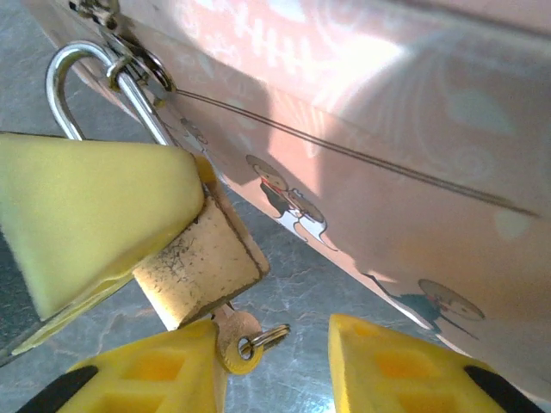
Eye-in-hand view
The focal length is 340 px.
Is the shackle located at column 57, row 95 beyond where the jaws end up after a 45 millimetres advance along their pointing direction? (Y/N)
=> N
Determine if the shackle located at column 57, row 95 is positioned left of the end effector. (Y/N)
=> Y
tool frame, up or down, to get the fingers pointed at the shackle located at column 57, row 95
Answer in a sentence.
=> For pointing at the shackle located at column 57, row 95, the required vertical shift in the gripper's frame is up.
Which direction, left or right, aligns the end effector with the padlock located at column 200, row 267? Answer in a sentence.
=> The lateral correction needed for the padlock located at column 200, row 267 is to the left.
